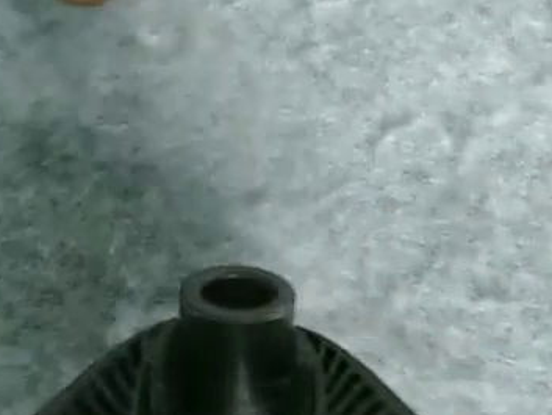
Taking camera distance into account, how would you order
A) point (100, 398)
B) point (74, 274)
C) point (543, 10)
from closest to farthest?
point (100, 398)
point (74, 274)
point (543, 10)

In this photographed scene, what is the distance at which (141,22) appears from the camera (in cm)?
17.6

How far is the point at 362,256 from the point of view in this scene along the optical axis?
167mm

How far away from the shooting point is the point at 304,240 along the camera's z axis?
166mm

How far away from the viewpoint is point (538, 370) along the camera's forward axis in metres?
0.164

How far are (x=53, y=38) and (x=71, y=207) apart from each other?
1.69 inches

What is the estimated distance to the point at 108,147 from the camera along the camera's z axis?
0.549 feet

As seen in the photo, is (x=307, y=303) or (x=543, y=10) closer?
(x=307, y=303)

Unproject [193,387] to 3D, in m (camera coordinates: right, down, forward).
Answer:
(-0.012, 0.027, 0.106)

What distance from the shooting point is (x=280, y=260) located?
0.164 m

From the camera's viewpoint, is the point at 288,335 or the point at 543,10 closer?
the point at 288,335

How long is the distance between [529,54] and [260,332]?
121 millimetres

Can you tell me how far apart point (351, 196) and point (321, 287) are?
2.3 centimetres

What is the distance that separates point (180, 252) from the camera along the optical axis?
16.3 cm

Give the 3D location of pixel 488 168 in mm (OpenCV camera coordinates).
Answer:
(53, -10, 175)

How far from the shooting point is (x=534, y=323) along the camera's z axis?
167 millimetres

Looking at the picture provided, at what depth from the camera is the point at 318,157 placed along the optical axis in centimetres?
17.2

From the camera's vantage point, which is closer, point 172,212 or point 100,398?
point 100,398

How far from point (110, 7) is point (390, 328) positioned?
0.104m

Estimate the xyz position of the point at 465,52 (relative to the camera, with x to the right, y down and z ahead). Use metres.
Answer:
(0.049, -0.040, 0.182)

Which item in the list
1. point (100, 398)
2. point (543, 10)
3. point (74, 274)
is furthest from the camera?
point (543, 10)

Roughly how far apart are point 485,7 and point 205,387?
0.131 m

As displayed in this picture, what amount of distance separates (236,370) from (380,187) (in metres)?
0.081
